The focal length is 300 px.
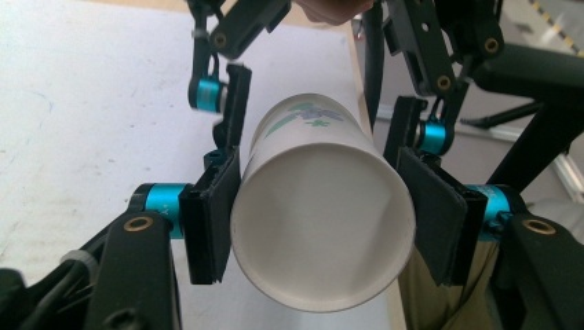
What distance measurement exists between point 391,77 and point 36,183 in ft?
4.14

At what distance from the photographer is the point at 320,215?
0.278ft

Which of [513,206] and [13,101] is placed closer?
[513,206]

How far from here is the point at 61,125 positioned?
27.1 centimetres

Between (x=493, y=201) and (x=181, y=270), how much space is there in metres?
0.19

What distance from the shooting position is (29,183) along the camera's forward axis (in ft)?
0.76

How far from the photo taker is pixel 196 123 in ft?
0.95

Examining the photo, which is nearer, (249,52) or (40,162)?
(40,162)

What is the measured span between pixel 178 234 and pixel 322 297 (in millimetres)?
46

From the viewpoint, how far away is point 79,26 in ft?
1.22

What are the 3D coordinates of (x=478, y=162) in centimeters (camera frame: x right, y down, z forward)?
(68.2, -0.8, 108.7)

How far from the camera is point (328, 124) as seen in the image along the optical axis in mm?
94

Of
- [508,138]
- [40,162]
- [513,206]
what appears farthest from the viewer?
[508,138]

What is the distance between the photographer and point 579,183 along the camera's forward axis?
113.3 centimetres

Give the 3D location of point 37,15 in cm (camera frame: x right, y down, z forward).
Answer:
(-32.2, -18.9, 37.6)

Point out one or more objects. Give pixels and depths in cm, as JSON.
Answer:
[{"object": "cup", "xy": [324, 233], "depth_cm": 8.6}]

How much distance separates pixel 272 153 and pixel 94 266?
49 mm

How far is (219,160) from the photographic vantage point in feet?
0.31
